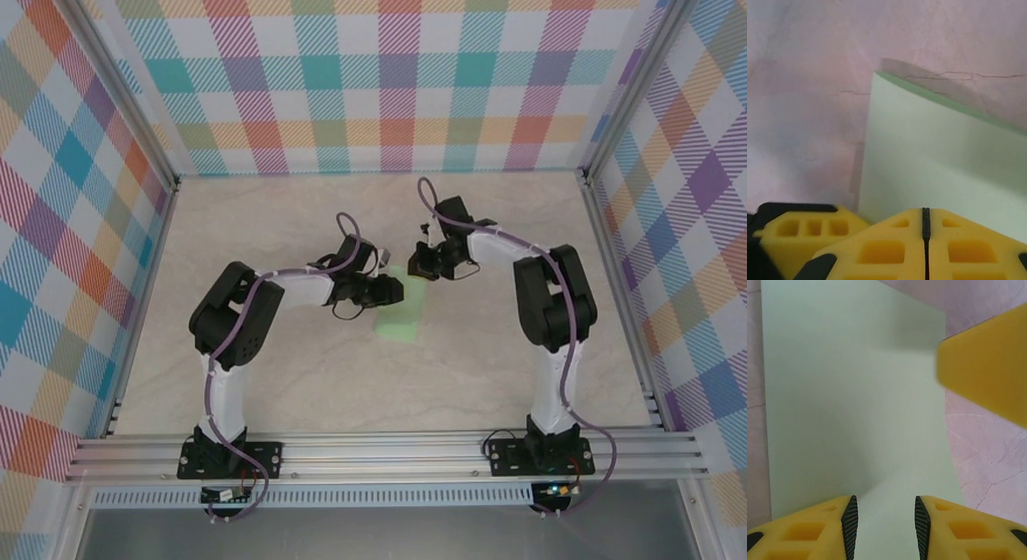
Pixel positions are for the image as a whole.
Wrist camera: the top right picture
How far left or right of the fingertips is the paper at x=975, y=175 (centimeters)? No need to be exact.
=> Right 2 centimeters
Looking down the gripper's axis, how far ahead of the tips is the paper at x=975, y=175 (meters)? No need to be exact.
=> Around 0.02 meters
